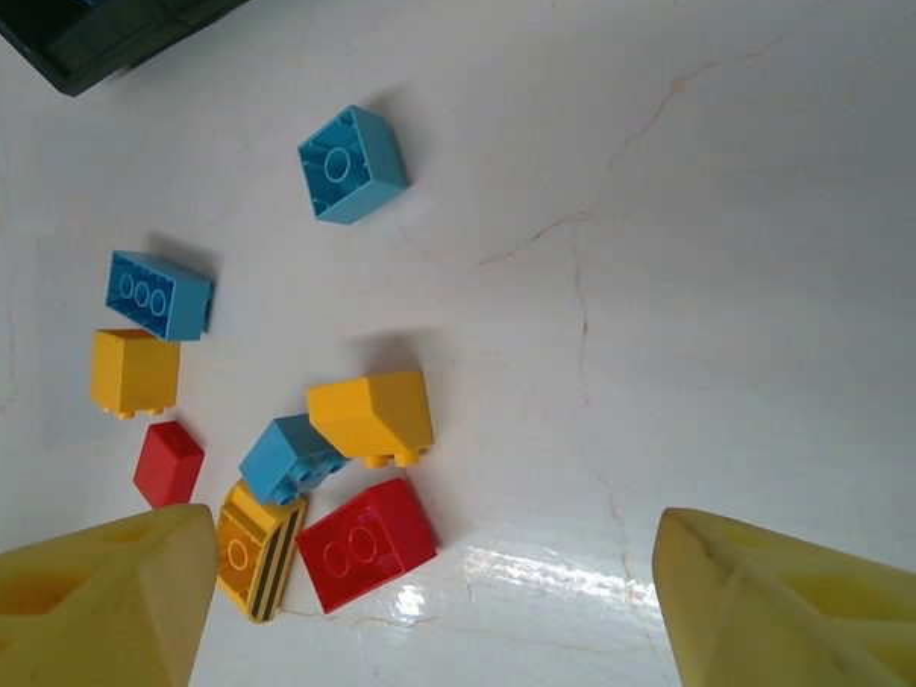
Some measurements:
If you swept your eyes down from the top edge of the picture, which of the small blue lego near (351,159) or the light blue lego near (152,291) would you come to first? Answer in JSON.
Answer:
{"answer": "the small blue lego"}
To slide the light blue lego near (152,291) toward the red lego near (372,542), which way should I push it, left or right, from the camera's view? Answer in JSON.
Answer:
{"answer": "right"}
Keeping the light blue lego near (152,291) visible while masking the red lego near (372,542), from which side of the image should a card slide in: right or left? Answer in JSON.
Answer:
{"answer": "right"}
